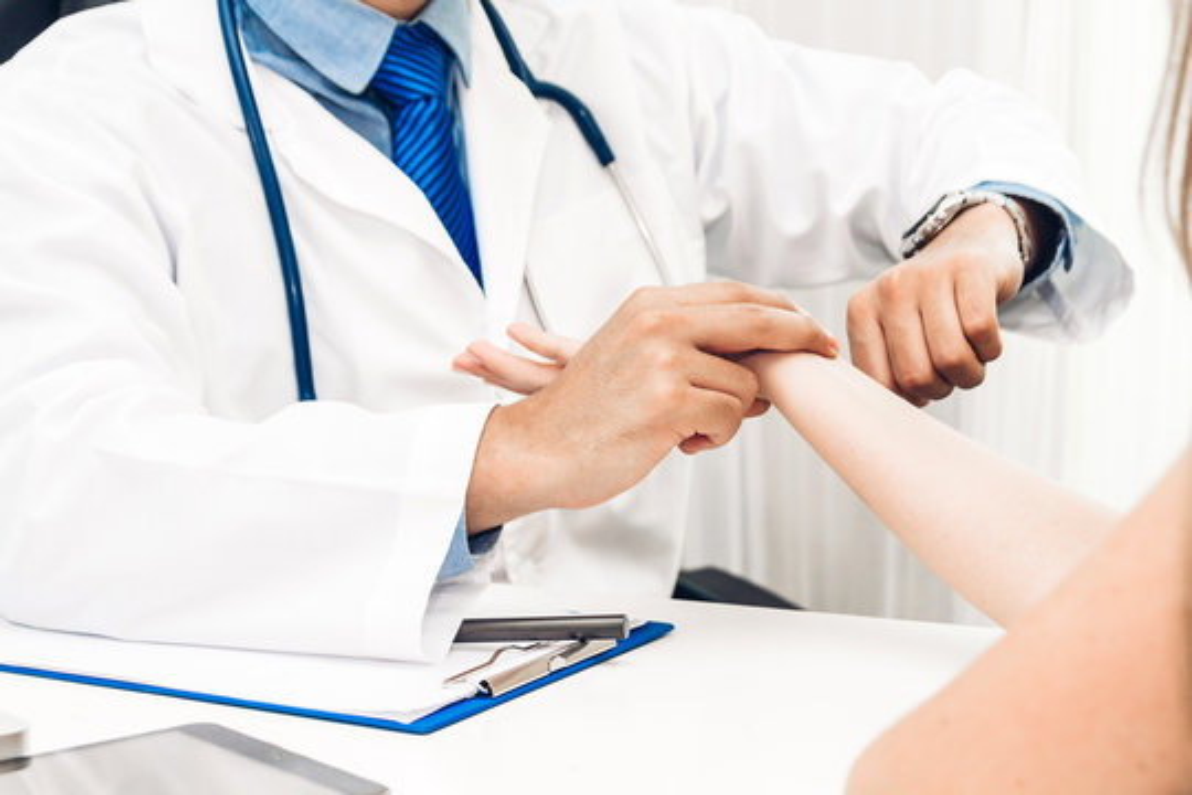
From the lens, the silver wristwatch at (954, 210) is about 123.7 cm away.
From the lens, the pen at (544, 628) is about 95.4 cm away.
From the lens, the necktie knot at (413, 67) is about 124.3 cm away.
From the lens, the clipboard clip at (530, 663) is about 91.8 cm away.
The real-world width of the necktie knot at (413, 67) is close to 4.6 cm.
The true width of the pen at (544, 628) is 1.1 cm.
